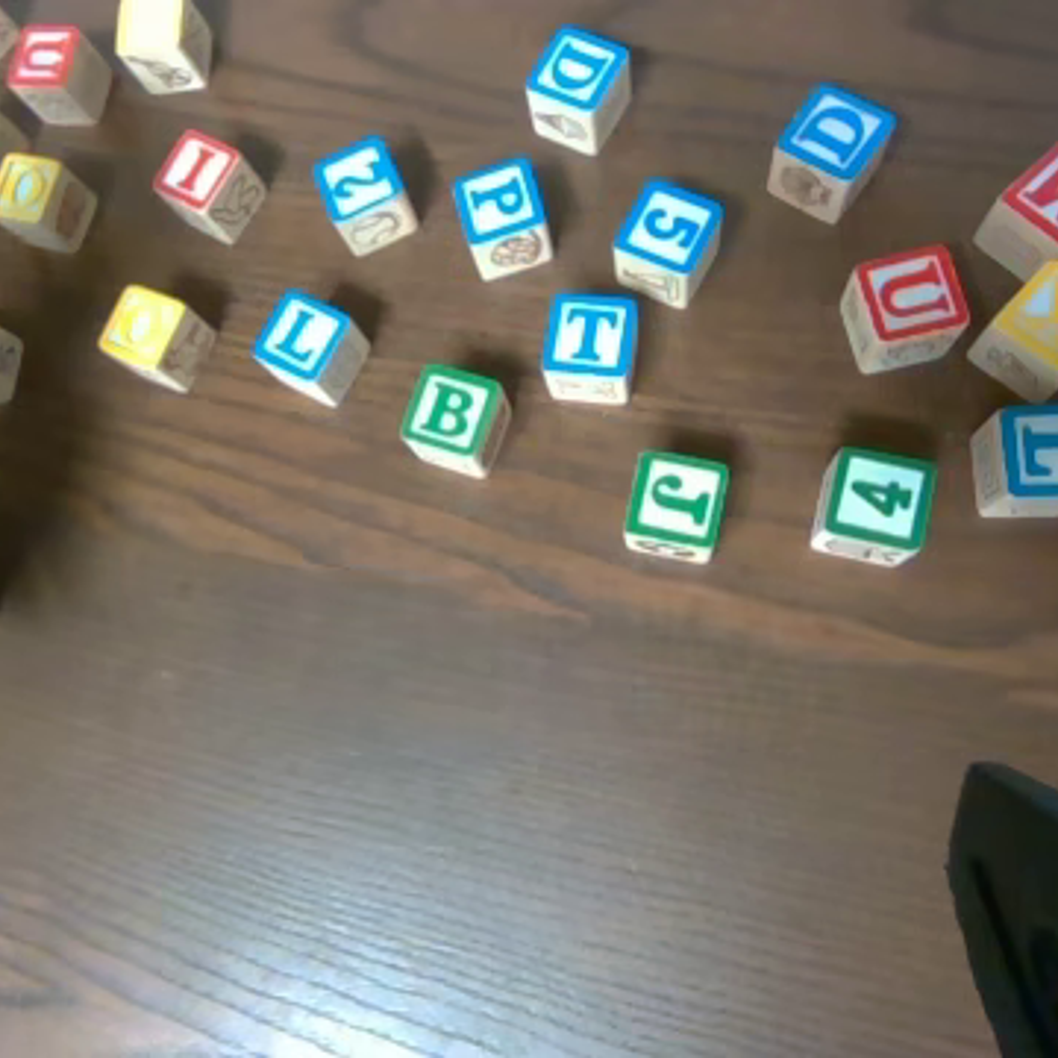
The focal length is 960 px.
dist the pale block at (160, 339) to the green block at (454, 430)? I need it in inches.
Roughly 5.0 in in a straight line.
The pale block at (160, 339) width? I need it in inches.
Probably around 1.6 in.
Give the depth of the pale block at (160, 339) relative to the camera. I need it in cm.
It's 37.8 cm away.
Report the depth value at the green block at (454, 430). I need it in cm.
The depth is 34.2 cm.
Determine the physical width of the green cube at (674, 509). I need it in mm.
Approximately 30 mm.
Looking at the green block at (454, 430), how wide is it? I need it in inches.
I'd put it at 1.4 in.
